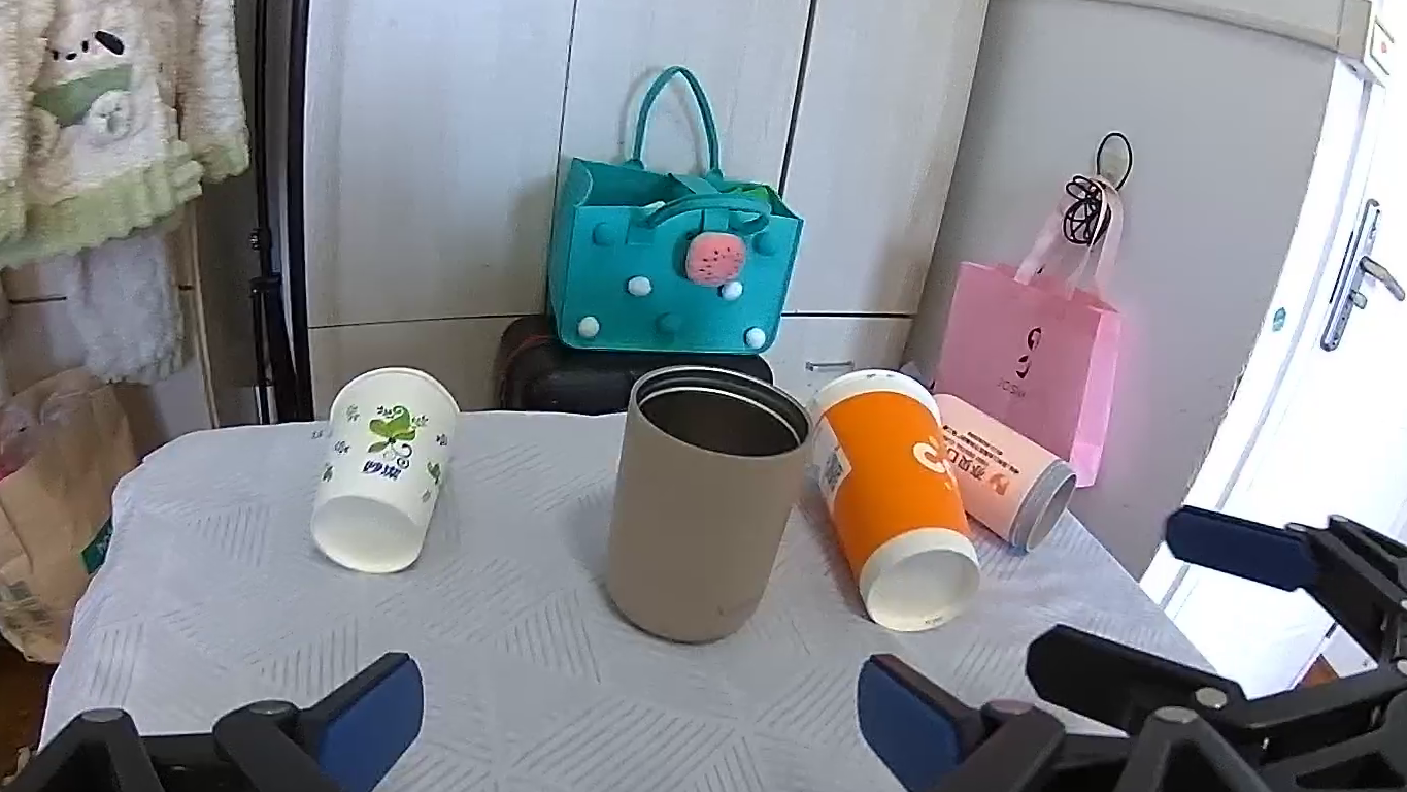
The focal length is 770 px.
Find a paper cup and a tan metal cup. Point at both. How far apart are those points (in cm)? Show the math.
Paper cup: at (391, 417), depth ≈ 34.5 cm
Tan metal cup: at (711, 468), depth ≈ 28.3 cm
Offset in the image plane ≈ 14.3 cm
Depth offset = 34.5 - 28.3 = 6.2 cm
Distance = sqrt(offset in the image plane^2 + depth offset^2) = sqrt(14.3^2 + 6.2^2) = 15.6 cm
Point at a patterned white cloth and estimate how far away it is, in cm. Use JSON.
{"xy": [579, 743], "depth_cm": 28.6}
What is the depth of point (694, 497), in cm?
29.3
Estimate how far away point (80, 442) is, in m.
0.81
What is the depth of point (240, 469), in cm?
39.2
